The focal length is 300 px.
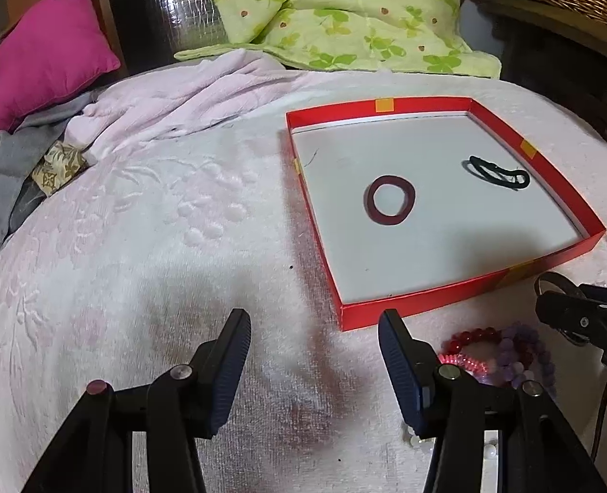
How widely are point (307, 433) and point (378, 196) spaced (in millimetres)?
192

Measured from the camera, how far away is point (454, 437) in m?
0.051

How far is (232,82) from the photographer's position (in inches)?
16.76

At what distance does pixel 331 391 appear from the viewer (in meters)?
0.155

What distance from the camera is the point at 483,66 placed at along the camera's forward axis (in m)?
0.514

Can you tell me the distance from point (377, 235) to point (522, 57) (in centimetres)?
114.4

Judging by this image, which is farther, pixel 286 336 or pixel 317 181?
pixel 317 181

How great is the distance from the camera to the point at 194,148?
365 mm

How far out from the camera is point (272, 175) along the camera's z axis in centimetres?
29.5

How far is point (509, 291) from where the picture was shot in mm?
176

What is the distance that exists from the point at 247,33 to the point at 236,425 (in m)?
0.856

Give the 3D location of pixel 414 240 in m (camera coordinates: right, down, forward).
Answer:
(0.084, -0.004, 0.213)

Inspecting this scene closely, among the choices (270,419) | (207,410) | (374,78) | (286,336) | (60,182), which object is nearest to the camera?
(207,410)

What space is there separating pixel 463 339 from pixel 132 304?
0.239m

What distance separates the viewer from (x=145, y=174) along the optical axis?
34.0cm

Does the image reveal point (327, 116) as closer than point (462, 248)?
No

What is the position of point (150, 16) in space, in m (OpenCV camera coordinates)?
(-0.500, -0.734, 0.636)

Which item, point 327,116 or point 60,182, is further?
point 60,182

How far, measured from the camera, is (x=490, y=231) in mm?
209

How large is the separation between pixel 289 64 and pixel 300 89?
0.447 feet

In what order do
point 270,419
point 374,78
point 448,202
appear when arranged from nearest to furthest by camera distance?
1. point 270,419
2. point 448,202
3. point 374,78

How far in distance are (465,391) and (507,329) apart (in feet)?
0.417

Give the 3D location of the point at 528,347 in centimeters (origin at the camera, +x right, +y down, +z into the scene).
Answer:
(14.6, 6.7, 14.3)
